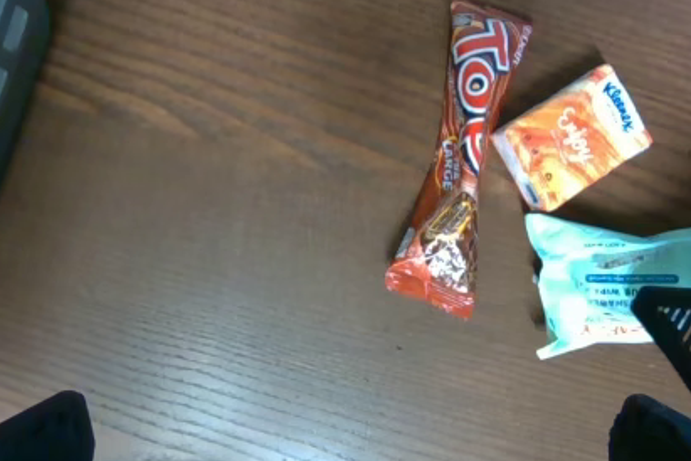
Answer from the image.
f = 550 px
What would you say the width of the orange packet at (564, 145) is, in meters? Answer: 0.050m
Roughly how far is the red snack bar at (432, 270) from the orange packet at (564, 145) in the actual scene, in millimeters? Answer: 99mm
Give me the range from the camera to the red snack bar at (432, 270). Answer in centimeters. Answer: 30.0cm
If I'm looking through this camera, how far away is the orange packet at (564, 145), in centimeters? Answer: 29.7cm
